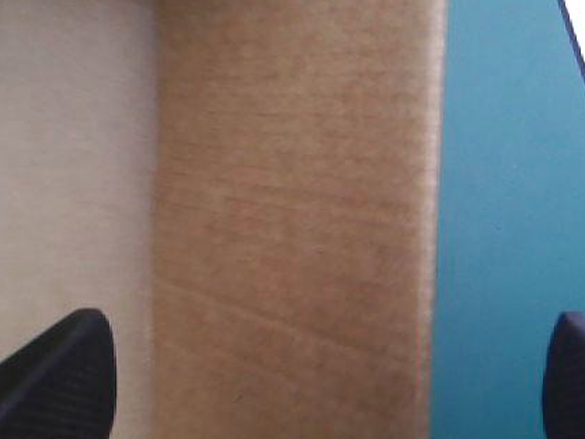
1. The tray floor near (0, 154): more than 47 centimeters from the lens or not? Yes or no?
No
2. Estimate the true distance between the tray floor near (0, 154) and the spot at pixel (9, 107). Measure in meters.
0.016 meters
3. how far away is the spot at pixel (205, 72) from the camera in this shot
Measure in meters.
0.186 meters
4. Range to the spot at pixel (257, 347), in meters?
0.177 meters
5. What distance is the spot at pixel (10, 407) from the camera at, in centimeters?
8.9 centimeters
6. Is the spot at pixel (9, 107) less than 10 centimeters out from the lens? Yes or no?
No
